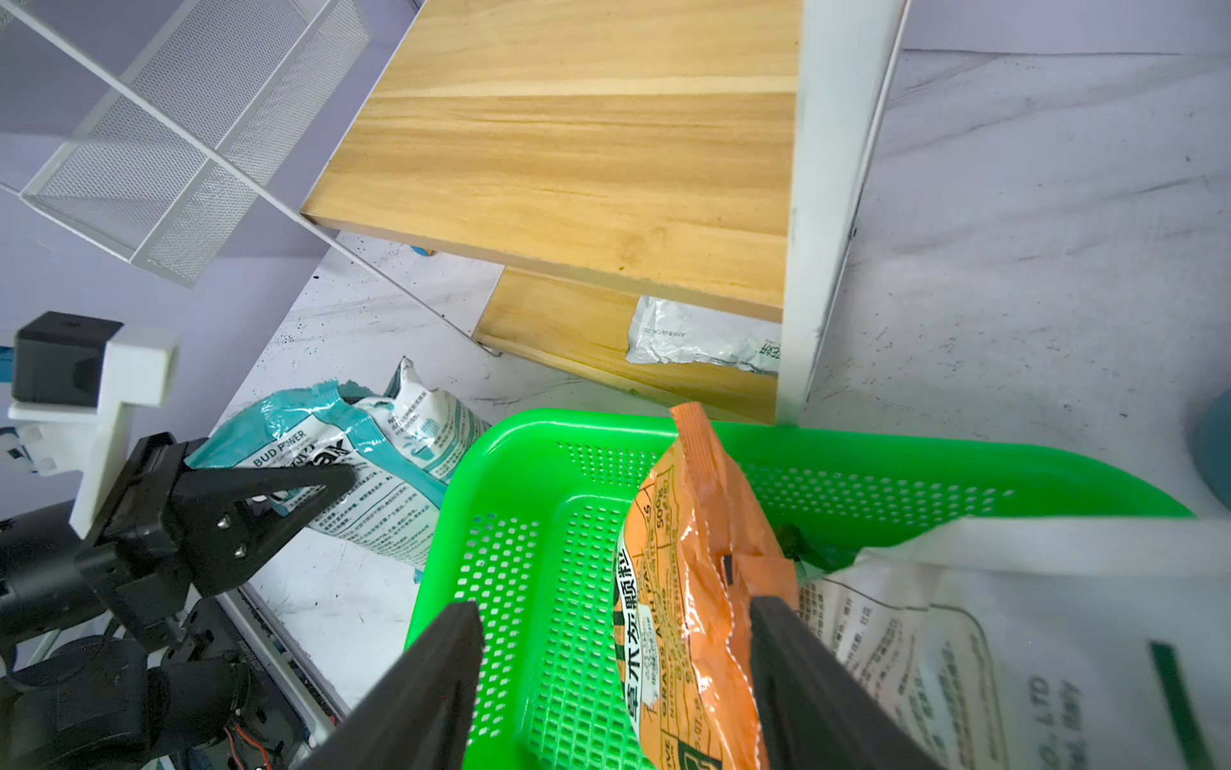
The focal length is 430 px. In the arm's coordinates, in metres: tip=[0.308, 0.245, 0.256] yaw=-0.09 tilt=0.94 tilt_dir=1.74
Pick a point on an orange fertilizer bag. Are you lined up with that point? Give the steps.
Orange fertilizer bag: pixel (699, 554)
Going straight down, the gripper lands at: (678, 611)
Gap right in the image ≈ 0.009 m
Gap up in the image ≈ 0.018 m
Image right, in the arm's axes = (cos(yaw), sin(yaw)) = (cos(-0.09), sin(-0.09)) = (0.996, -0.090)
Image up, in the arm's axes = (-sin(yaw), cos(yaw)) = (0.090, 0.996)
Move = gap right × image right + gap up × image up = 0.009 × (0.996, -0.090) + 0.018 × (0.090, 0.996) = (0.011, 0.017) m
New position = tip + move = (0.308, 0.245) + (0.011, 0.017) = (0.319, 0.262) m
Distance to move = √(0.011² + 0.017²) = 0.02025 m
Lined up (within 0.02 m)? 0.02025 ≥ 0.02, so no
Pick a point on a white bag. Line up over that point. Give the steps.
White bag: pixel (1036, 640)
Going straight down, the gripper lands at: (678, 611)
Gap right in the image ≈ 0.080 m
Gap up in the image ≈ -0.002 m
Image right, in the arm's axes = (cos(yaw), sin(yaw)) = (cos(-0.09), sin(-0.09)) = (0.996, -0.090)
Image up, in the arm's axes = (-sin(yaw), cos(yaw)) = (0.090, 0.996)
Move = gap right × image right + gap up × image up = 0.080 × (0.996, -0.090) + (-0.002) × (0.090, 0.996) = (0.080, -0.009) m
New position = tip + move = (0.308, 0.245) + (0.080, -0.009) = (0.388, 0.236) m
Distance to move = √(0.080² + (-0.009)²) = 0.081 m
Lined up already (within 0.02 m)? 0.081 ≥ 0.02, so no
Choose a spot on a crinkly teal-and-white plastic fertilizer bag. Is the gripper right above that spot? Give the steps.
Crinkly teal-and-white plastic fertilizer bag: pixel (404, 434)
Going straight down, the gripper lands at: (678, 611)
Gap right in the image ≈ -0.172 m
Gap up in the image ≈ 0.087 m
Image right, in the arm's axes = (cos(yaw), sin(yaw)) = (cos(-0.09), sin(-0.09)) = (0.996, -0.090)
Image up, in the arm's axes = (-sin(yaw), cos(yaw)) = (0.090, 0.996)
Move = gap right × image right + gap up × image up = -0.172 × (0.996, -0.090) + 0.087 × (0.090, 0.996) = (-0.163, 0.102) m
New position = tip + move = (0.308, 0.245) + (-0.163, 0.102) = (0.145, 0.347) m
Distance to move = √((-0.163)² + 0.102²) = 0.192 m
Lined up (within 0.02 m)? 0.192 ≥ 0.02, so no
